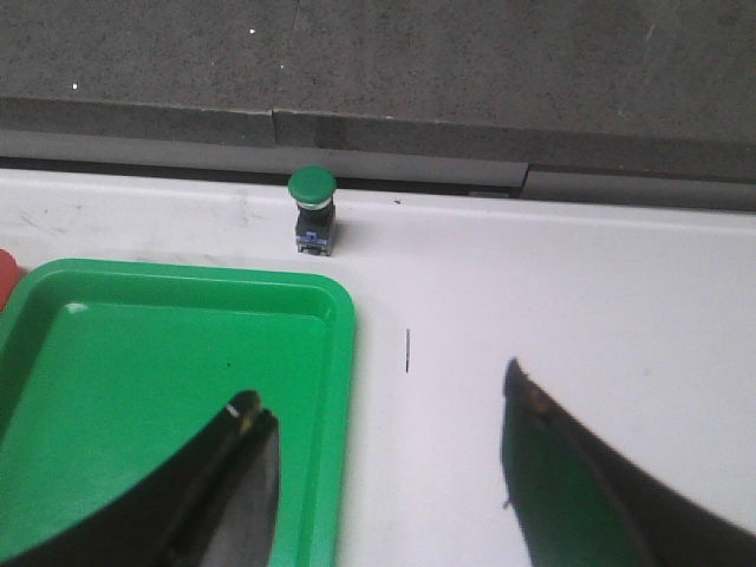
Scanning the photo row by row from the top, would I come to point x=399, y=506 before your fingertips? no
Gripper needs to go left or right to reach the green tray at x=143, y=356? left
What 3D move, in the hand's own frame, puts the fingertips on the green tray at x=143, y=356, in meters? left: 0.182 m; down: 0.148 m; forward: 0.297 m
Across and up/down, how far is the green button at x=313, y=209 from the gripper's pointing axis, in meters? left: 0.054 m; down: 0.047 m
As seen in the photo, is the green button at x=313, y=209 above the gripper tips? yes
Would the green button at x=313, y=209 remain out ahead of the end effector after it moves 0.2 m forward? yes
